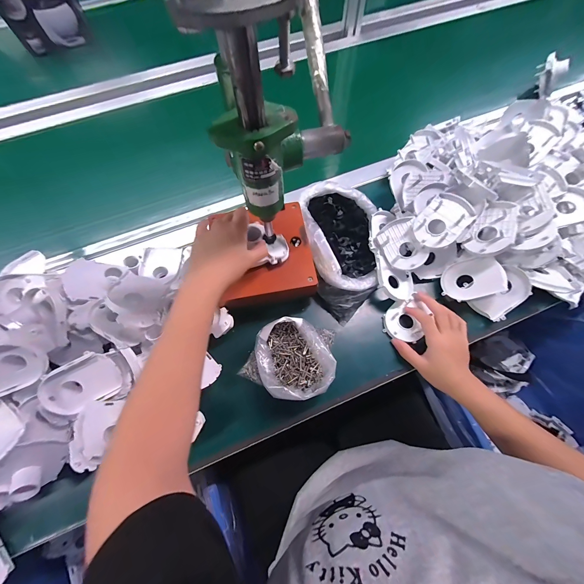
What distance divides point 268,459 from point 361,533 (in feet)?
1.141

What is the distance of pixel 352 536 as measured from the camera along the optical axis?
8.63 inches

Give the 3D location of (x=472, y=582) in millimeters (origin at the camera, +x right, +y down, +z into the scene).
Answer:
(129, 207, 184)

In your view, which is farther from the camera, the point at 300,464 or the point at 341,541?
the point at 300,464

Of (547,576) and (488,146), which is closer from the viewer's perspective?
(547,576)

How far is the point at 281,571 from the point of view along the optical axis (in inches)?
8.86

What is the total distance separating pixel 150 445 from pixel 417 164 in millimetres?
544

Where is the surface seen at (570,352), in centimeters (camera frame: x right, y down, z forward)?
(66.6, 14.4, 61.8)

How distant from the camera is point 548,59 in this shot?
57.2cm

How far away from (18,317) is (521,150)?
2.609 ft

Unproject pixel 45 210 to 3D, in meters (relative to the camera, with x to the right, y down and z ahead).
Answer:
(-1.205, -0.398, 1.266)

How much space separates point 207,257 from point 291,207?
18.3cm

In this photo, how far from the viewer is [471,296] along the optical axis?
0.400 metres

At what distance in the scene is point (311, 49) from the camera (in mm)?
253

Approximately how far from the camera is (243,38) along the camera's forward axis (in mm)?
159

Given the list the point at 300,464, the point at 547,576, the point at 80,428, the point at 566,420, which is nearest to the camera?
the point at 547,576

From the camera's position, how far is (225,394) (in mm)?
386

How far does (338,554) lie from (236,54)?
0.371 metres

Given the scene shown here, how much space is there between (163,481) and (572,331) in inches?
33.79

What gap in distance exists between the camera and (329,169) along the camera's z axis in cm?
110.4

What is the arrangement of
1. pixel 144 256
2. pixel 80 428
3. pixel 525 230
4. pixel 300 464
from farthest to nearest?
pixel 300 464 > pixel 144 256 > pixel 525 230 > pixel 80 428

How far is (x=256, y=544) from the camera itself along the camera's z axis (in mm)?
454
